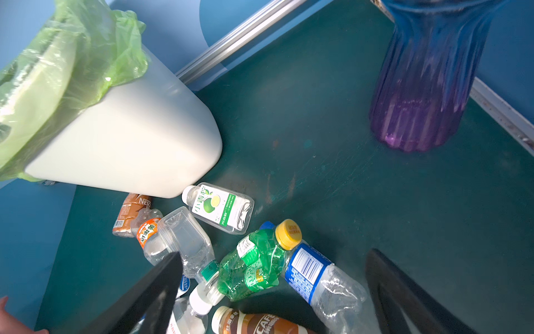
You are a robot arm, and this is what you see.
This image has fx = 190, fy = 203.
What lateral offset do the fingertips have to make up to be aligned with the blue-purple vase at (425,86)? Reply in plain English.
I need to move sideways to line up with the blue-purple vase at (425,86), and the move is 151 millimeters to the right.

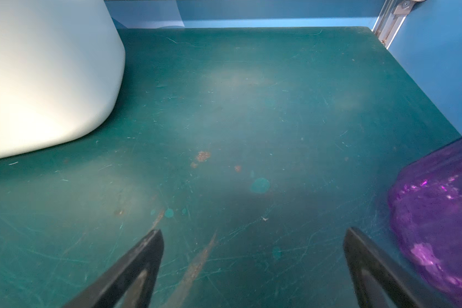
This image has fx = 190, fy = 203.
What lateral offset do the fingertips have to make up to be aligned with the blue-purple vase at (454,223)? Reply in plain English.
I need to move sideways to line up with the blue-purple vase at (454,223), and the move is 116 millimeters to the right.

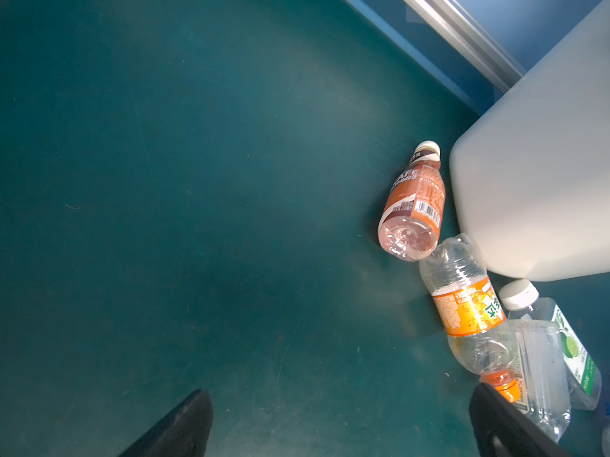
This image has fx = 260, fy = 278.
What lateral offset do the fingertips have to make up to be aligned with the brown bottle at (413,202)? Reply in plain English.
I need to move sideways to line up with the brown bottle at (413,202), and the move is 71 millimeters to the right.

